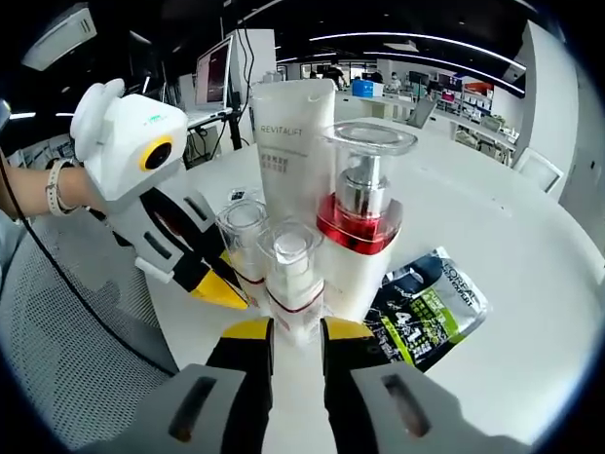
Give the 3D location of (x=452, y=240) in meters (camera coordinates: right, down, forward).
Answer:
(0.224, 0.020, 0.247)

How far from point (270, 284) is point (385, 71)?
596.8cm

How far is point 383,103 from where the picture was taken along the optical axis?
2.023m

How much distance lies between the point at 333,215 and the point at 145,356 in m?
0.234

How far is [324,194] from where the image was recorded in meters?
0.102

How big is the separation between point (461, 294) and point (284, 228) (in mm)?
219

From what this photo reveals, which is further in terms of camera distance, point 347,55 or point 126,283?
point 347,55

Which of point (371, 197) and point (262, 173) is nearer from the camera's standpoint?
point (371, 197)

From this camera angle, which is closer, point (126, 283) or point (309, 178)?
point (309, 178)

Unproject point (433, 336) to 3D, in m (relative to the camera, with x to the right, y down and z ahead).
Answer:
(0.126, 0.105, 0.147)

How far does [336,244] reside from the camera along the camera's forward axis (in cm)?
9.3

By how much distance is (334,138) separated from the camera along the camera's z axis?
7.5 centimetres

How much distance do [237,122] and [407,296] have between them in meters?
0.725

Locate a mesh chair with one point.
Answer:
(67, 324)

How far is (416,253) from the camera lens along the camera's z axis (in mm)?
235

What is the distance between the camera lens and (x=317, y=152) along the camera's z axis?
3.66 inches

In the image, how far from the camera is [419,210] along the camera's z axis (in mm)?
304

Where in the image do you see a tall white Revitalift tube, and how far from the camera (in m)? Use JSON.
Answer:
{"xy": [296, 131], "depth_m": 0.094}

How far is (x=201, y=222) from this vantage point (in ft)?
0.512
